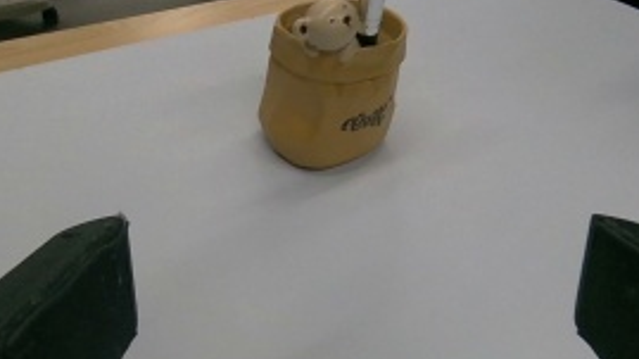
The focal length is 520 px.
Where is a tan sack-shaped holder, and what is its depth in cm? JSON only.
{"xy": [329, 103], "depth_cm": 28.4}
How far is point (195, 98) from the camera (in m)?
0.367
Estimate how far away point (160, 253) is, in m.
0.260
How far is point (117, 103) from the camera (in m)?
0.355
